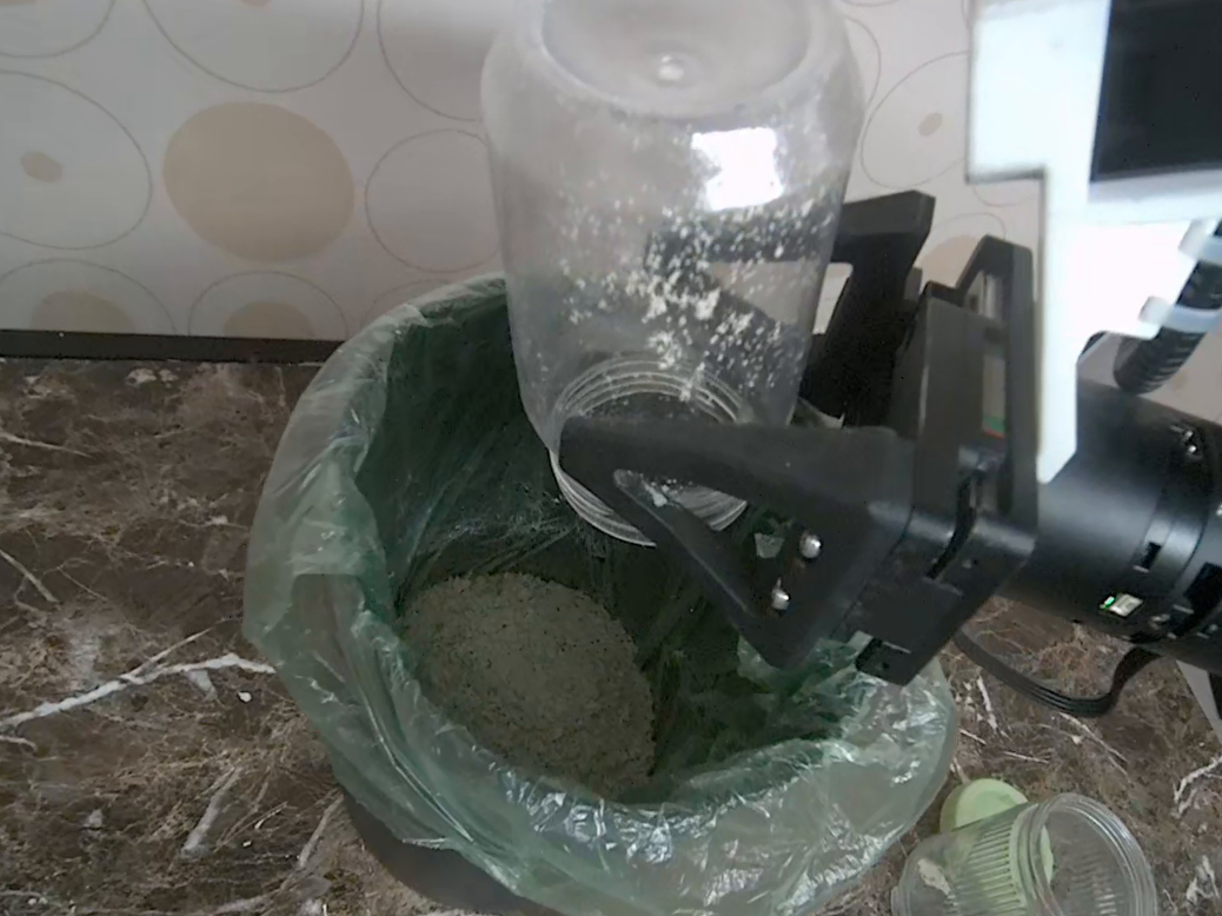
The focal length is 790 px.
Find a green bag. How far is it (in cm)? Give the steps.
Location: (798, 762)
Edges: (290, 417), (830, 896)
Apparent size = sqrt((830 - 290)**2 + (896 - 417)**2) = 722 px
Real size ~ 22.1 cm
Depth = focal length * real size / apparent size = 790 * 22.1 / 722 = 24.2 cm
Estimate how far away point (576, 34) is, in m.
0.14
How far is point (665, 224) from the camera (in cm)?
14.0
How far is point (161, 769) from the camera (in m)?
0.40
